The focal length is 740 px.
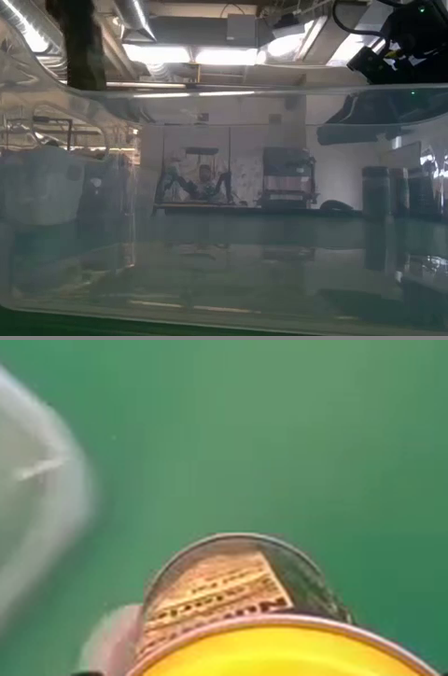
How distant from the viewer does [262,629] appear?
0.08 meters

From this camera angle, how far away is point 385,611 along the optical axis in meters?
0.33

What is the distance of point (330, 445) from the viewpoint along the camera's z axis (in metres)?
0.33

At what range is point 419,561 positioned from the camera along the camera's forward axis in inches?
12.85

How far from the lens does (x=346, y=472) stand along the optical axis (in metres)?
0.33

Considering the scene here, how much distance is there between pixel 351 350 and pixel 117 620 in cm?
16.0

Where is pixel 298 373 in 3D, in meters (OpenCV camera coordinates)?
(0.033, -0.059, 0.338)

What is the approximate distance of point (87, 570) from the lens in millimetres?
335

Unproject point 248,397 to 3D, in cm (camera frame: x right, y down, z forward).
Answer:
(1.1, -4.9, 33.8)

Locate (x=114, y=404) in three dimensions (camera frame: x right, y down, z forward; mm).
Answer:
(-50, -47, 342)

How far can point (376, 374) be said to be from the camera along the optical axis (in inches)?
13.21

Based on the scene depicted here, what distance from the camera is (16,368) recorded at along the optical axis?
0.35m

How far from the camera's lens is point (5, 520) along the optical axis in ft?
1.12

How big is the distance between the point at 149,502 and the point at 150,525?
10mm
